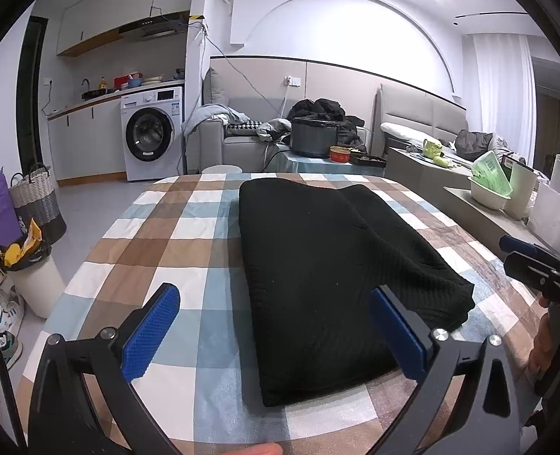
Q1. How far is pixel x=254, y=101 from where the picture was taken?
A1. 8.6 feet

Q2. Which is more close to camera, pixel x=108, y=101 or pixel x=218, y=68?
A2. Pixel x=108, y=101

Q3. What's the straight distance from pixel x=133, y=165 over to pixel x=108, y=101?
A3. 3.0 feet

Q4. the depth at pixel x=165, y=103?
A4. 6.4 feet

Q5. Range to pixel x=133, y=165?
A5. 7.3 feet

